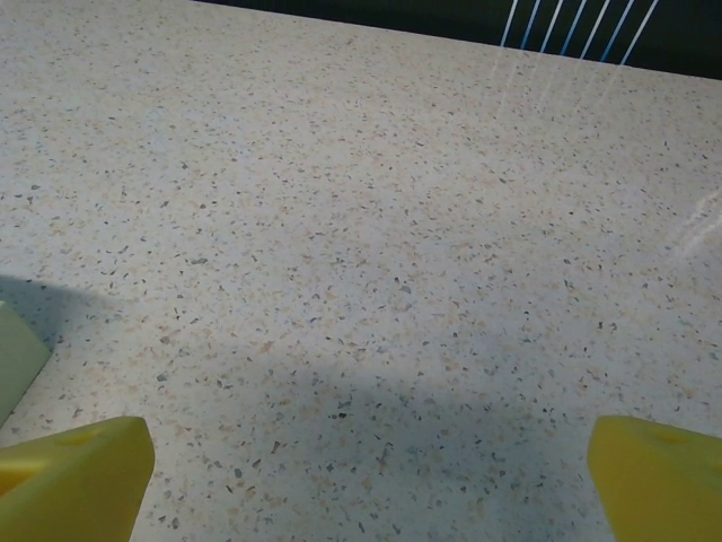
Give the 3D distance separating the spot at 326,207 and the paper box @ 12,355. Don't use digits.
Fifteen centimetres.
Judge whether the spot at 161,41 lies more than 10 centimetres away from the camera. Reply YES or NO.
YES.
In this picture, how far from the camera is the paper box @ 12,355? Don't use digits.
Sixteen centimetres.
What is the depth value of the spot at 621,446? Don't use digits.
Eight centimetres.
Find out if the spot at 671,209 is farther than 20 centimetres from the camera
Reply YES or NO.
YES.
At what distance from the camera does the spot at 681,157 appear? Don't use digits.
Thirty centimetres.
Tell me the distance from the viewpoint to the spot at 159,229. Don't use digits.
Twenty-three centimetres.
